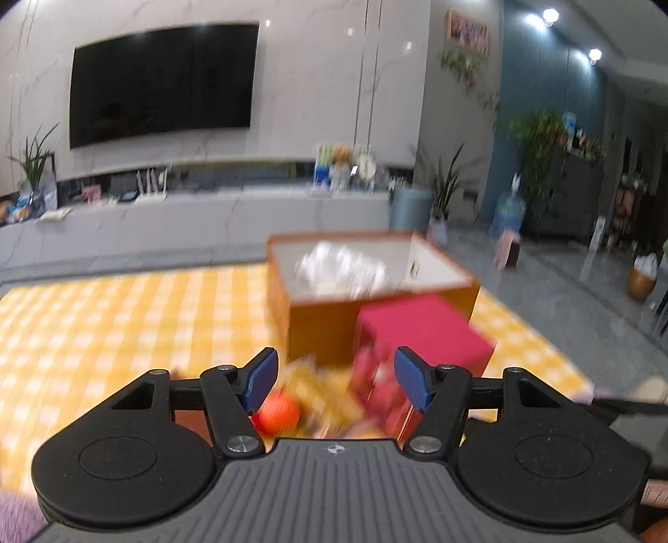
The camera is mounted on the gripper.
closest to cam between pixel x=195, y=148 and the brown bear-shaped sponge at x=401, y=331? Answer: Brown bear-shaped sponge not found
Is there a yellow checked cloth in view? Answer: Yes
